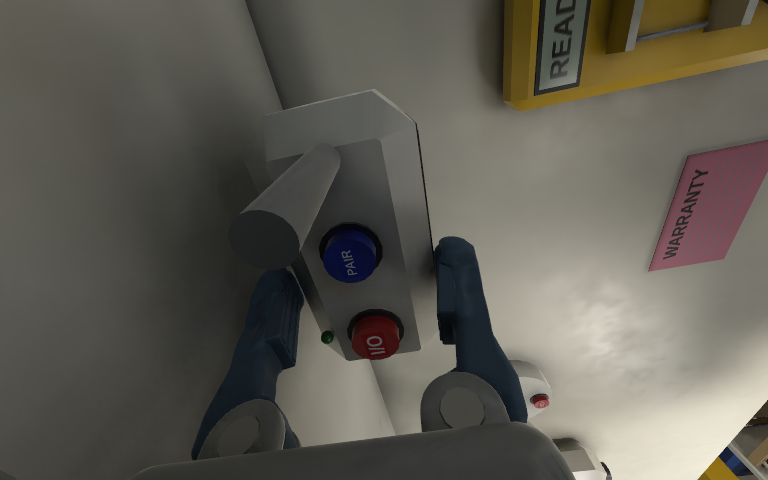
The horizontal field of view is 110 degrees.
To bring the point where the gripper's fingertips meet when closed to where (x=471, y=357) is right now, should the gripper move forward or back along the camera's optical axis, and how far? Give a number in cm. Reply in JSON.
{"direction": "back", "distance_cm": 5.3}

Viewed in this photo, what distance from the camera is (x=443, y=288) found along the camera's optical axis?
0.301 ft

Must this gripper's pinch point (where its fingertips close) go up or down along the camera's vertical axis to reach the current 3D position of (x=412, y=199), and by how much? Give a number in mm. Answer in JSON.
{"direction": "up", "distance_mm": 29}

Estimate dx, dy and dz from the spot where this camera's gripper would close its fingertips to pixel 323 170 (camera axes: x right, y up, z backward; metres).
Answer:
(-0.006, 0.030, 0.060)

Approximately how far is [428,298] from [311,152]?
0.080 metres

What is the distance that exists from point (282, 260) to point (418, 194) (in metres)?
0.067

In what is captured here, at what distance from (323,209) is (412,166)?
0.110ft

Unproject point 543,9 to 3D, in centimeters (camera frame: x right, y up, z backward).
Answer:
(9.5, 13.8, -16.2)

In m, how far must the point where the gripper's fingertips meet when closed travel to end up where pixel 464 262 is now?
0.044

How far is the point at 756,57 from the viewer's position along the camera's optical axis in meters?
0.181

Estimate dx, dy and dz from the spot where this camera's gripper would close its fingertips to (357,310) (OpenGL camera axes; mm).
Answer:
(-3, -15, 9)

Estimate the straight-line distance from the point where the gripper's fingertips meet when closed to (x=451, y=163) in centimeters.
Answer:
15.6

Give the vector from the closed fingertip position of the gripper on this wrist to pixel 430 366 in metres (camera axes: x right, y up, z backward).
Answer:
(0.072, -0.160, -0.253)

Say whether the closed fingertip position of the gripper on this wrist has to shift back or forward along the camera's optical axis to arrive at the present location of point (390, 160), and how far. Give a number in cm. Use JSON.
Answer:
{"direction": "back", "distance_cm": 3.7}

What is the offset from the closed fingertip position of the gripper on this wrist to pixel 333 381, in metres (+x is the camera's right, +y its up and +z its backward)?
(-0.032, -0.097, -0.092)

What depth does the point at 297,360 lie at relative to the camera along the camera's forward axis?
16.1 cm

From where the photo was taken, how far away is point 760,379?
40.5 cm

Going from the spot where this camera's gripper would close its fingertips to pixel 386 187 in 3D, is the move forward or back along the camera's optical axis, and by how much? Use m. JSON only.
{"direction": "back", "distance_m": 0.035}

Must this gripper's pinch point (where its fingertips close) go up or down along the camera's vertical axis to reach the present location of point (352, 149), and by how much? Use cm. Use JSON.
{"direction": "up", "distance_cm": 4.2}

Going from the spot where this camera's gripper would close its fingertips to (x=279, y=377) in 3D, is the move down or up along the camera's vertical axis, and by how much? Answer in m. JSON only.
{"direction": "down", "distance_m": 0.056}
